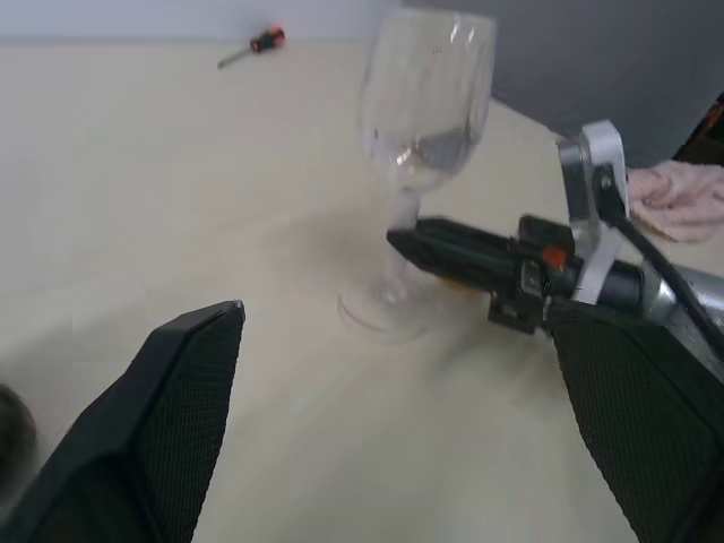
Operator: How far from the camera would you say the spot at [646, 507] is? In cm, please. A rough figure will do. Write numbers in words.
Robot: Seven centimetres.
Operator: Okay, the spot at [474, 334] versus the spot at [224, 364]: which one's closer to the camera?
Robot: The spot at [224, 364].
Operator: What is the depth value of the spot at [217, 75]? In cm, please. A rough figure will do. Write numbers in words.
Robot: Fifty-two centimetres.
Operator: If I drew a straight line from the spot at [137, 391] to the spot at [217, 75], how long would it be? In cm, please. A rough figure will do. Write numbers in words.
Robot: Fifty-four centimetres.
